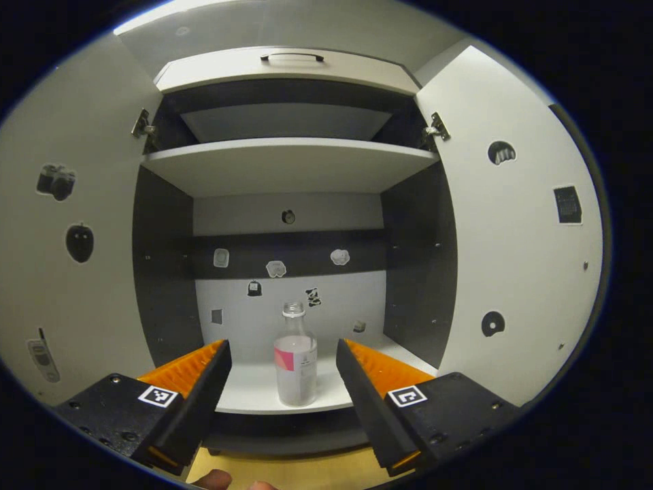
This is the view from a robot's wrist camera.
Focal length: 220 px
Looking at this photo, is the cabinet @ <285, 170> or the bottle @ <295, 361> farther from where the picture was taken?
the cabinet
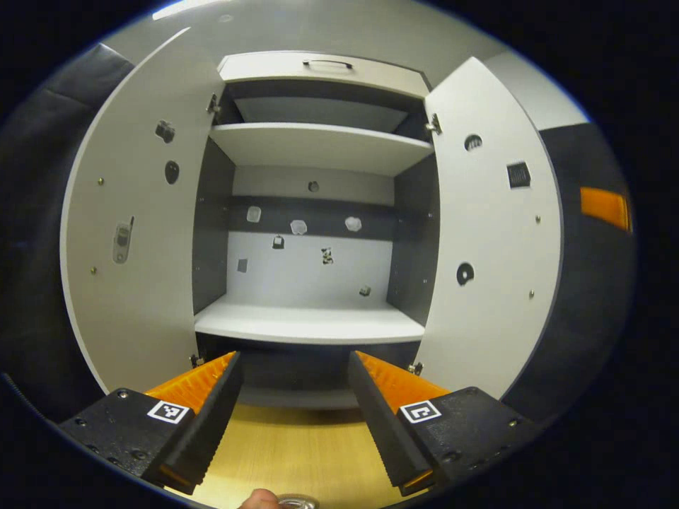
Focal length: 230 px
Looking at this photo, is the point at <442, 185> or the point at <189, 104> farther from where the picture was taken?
the point at <442, 185>
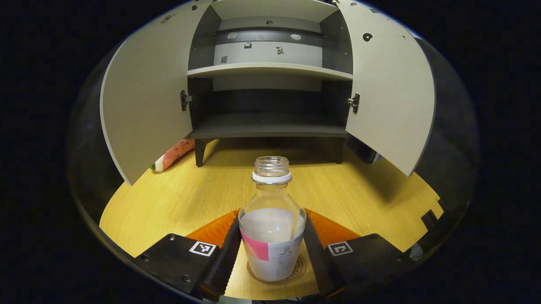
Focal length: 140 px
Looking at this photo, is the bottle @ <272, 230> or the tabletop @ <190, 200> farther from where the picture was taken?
the tabletop
